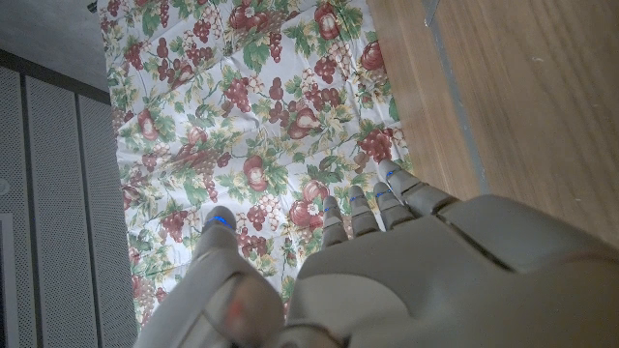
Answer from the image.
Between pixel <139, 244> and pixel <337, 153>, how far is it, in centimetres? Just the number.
64.8

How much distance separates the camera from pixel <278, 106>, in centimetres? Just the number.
60.6

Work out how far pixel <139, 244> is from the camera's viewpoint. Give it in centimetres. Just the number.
65.6

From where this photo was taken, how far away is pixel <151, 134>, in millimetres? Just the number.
677

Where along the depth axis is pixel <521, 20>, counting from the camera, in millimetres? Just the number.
135

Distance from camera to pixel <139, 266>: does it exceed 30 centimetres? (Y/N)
Y

